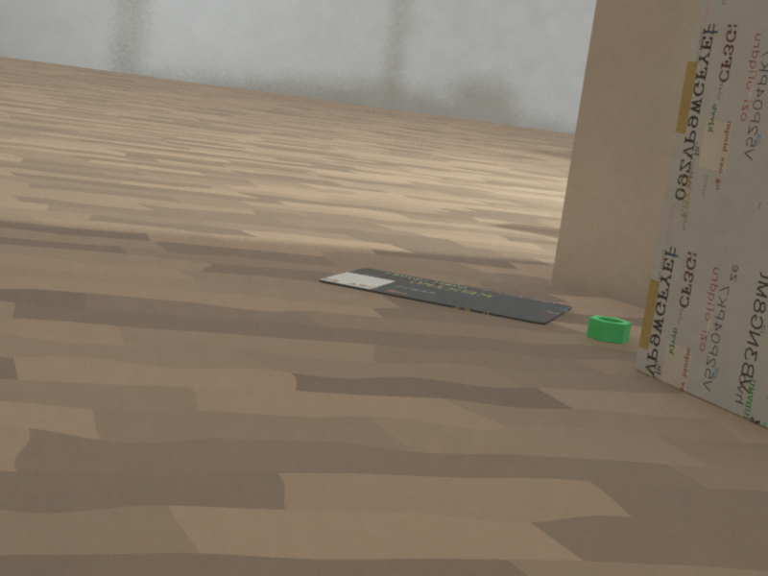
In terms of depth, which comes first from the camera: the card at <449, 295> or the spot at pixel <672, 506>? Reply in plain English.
The spot at pixel <672, 506> is closest.
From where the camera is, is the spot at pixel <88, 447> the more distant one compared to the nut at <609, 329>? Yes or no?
no
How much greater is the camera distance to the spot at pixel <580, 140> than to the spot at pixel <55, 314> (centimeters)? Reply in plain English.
Around 20.7cm, I think.
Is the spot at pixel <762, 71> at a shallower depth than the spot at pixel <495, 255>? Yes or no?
yes
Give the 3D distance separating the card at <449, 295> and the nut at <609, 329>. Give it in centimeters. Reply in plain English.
It's about 7.3cm.
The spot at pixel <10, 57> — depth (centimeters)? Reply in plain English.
Maybe 330.0cm.
